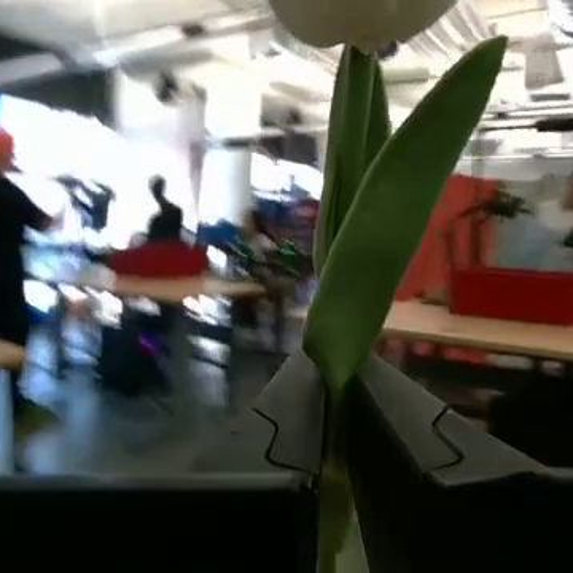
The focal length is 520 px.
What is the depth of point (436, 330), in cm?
188.7
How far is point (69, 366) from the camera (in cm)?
382.8
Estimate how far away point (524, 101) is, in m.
3.75
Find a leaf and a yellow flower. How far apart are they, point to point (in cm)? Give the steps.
Leaf: at (384, 225), depth ≈ 8.7 cm
Yellow flower: at (366, 24), depth ≈ 9.0 cm
Gap across the image ≈ 3.5 cm
Depth gap = 9.0 − 8.7 = 0.3 cm
Straight-line distance = √(gap across the image² + depth gap²) = √(3.5² + 0.3²) = 3.5 cm
